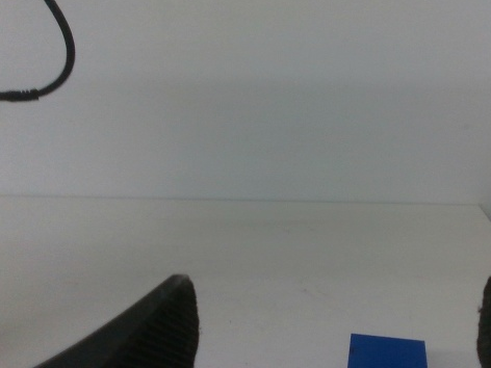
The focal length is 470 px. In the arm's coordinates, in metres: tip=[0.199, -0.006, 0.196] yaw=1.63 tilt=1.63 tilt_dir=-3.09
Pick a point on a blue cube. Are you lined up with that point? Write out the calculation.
Blue cube: at (388, 350)
Spot straight below the gripper: below the picture
Offset right in the picture ≈ 0.044 m
Offset up in the picture ≈ 0.176 m
Picture right, in the arm's axes = (cos(yaw), sin(yaw)) = (cos(1.63), sin(1.63)) = (-0.059, 0.998)
Picture up, in the arm's axes = (-sin(yaw), cos(yaw)) = (-0.998, -0.059)
Move = offset right × picture right + offset up × picture up = 0.044 × (-0.059, 0.998) + 0.176 × (-0.998, -0.059) = (-0.178, 0.034) m
Target = tip + move = (0.199, -0.006) + (-0.178, 0.034) = (0.021, 0.028) m
Length of the move = √((-0.178)² + 0.034²) = 0.181 m
Lined up (within 0.02 m)? 0.181 ≥ 0.02, so no
